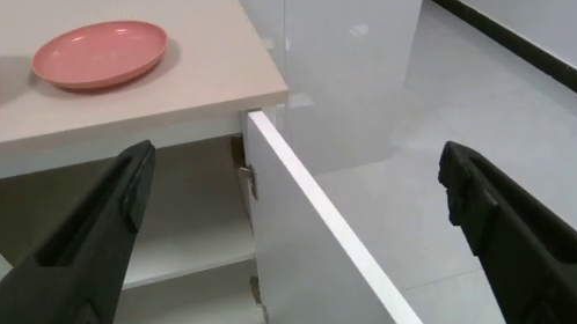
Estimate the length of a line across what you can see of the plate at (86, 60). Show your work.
Physical size ~ 16.2 cm
Opposite edges: (35, 73), (168, 40)
Apparent size = sqrt((168 - 35)**2 + (73 - 40)**2) = 137 px
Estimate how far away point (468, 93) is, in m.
1.55
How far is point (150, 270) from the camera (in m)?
0.67
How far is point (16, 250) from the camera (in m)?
0.69
